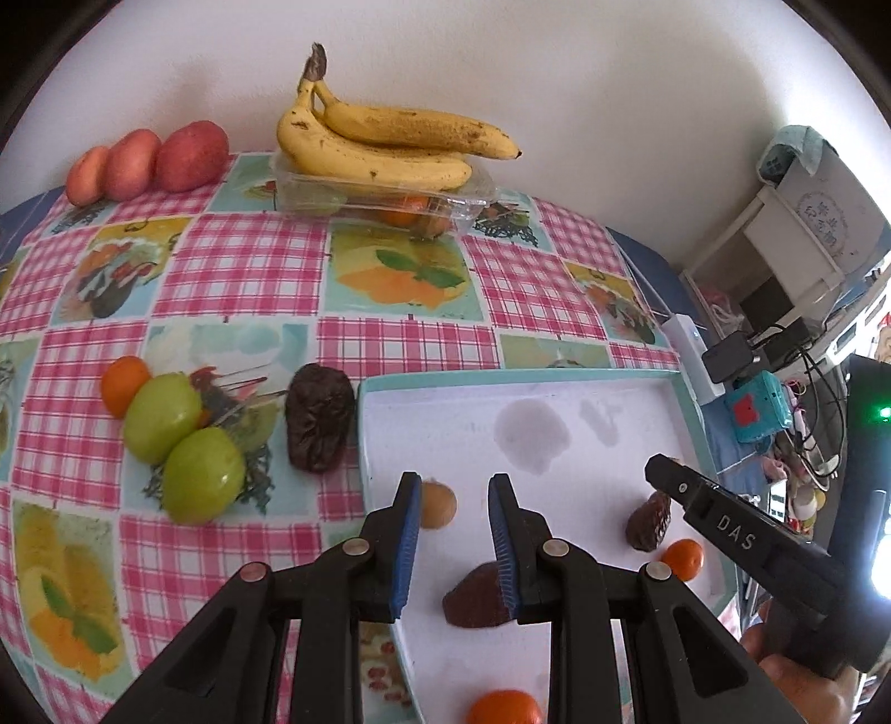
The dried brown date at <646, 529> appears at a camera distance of 190 mm.
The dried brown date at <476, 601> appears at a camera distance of 139 mm.
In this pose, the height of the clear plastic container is 50 mm.
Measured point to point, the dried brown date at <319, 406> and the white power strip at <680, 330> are 403 mm apart.
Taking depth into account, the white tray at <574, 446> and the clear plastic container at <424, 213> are 207 mm apart.
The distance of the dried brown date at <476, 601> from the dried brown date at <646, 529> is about 129 mm.
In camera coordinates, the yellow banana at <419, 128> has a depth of 218 mm.
